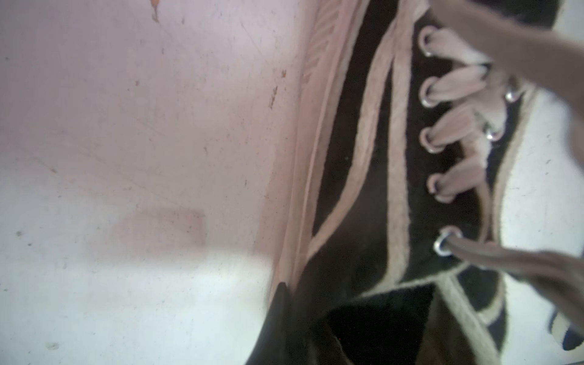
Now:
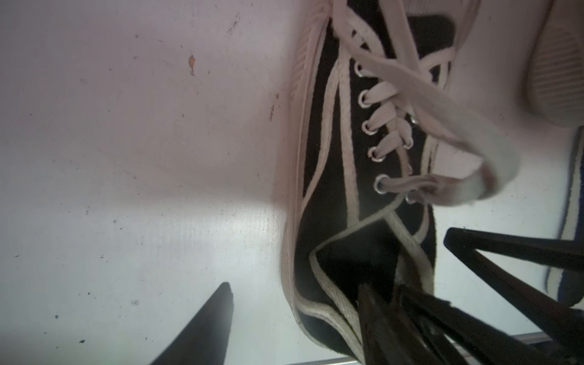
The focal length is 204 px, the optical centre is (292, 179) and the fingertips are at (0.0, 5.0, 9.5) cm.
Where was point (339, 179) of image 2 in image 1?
[379, 220]
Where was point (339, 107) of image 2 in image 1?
[390, 99]
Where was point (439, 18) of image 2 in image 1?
out of view
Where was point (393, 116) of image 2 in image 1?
[472, 128]
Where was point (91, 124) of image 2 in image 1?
out of view
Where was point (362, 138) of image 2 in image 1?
[420, 157]
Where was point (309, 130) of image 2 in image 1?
[334, 131]
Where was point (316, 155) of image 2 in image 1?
[344, 174]
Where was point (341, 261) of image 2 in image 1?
[361, 326]
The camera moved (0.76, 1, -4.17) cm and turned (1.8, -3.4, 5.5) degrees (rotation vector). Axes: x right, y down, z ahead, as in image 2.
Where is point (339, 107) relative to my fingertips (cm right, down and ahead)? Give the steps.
Match in image 1: (390, 99)
Lens distortion: small
Without the rotation = (390, 99) rotated by (-1.8, 3.4, -5.5) degrees = (396, 94)
Parallax in x = 396 − 339 = 57 px
Pixels from centre = 396 − 292 = 104 px
Depth = (focal length × move right − pixels from centre × move ahead) ÷ parallax = (204 × 0.76 − 104 × (-4.17)) ÷ 57 = (155.04 − (-433.68)) ÷ 57 = 588.72 ÷ 57 = 10.3 cm
Right of the camera ≈ 2.4 cm
Down from the camera ≈ -3.4 cm
From the fingertips = (right, down, depth) − fingertips = (2.4, -3.4, 10.3) − (0.0, 5.0, 9.5) = (2.4, -8.4, 0.8) cm
If I closed now, would that point be between the fingertips? no
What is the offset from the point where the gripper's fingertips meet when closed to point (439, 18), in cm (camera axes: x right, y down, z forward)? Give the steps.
Match in image 1: out of view, so can't triangulate
Depth ≈ 11.3 cm
Right of the camera ≈ 8.2 cm
Down from the camera ≈ -8.4 cm
From the fingertips = (right, down, depth) − fingertips = (8.2, -8.4, 11.3) − (0.0, 5.0, 9.5) = (8.2, -13.4, 1.8) cm
If I closed now, would that point be between the fingertips? no
